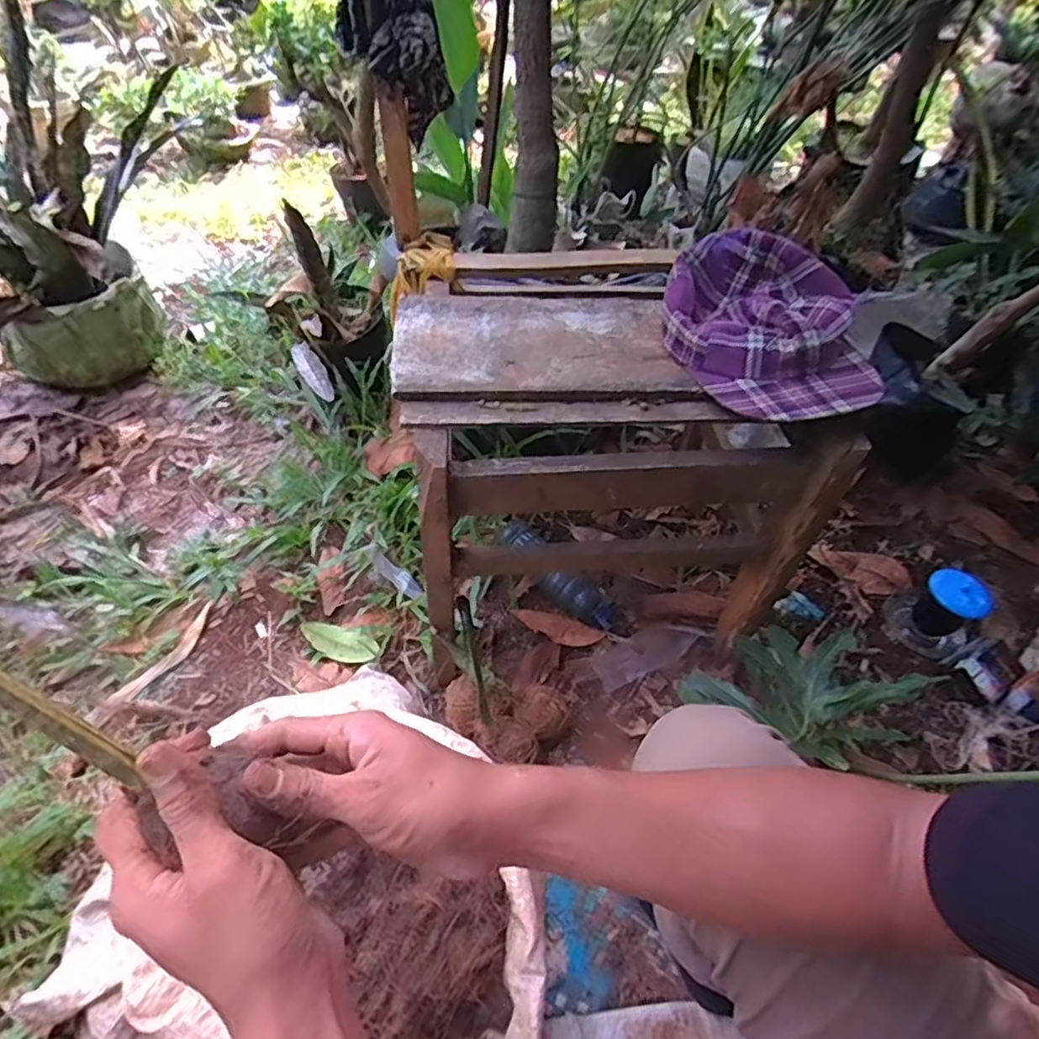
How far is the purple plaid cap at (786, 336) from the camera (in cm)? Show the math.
Edge pixels: (661, 322), (852, 322)
Actual size ≈ 19.6 cm
Size in pixels = 852 - 661 = 191 px
Focal length ≈ 620 px
Depth = focal length × actual size / size in pixels = 620 × 19.6 / 191 = 63.6 cm
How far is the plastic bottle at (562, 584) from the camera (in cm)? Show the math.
Edge pixels: (501, 530), (612, 628)
Actual size ≈ 23.2 cm
Size in pixels = √((612 - 501)² + (628 - 530)²) = 148 px
Depth = focal length × actual size / size in pixels = 620 × 23.2 / 148 = 97.2 cm
